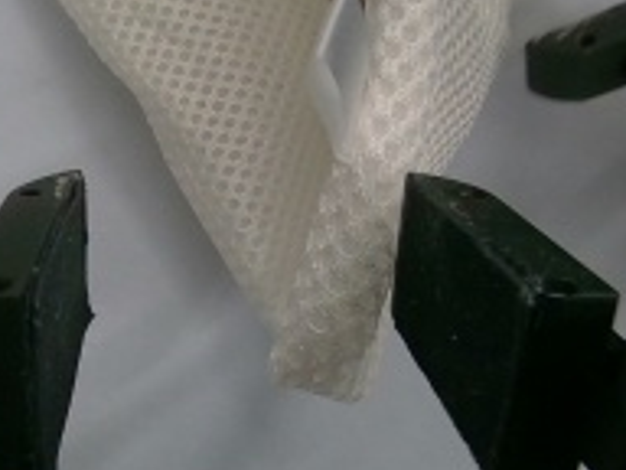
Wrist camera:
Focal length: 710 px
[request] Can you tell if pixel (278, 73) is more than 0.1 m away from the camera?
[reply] yep
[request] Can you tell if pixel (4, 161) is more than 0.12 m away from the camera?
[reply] yep
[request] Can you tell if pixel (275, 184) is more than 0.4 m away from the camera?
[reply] nope
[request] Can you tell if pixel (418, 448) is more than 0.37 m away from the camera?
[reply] nope
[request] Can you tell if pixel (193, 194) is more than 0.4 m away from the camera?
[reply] nope
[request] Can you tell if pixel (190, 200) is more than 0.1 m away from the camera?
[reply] yep
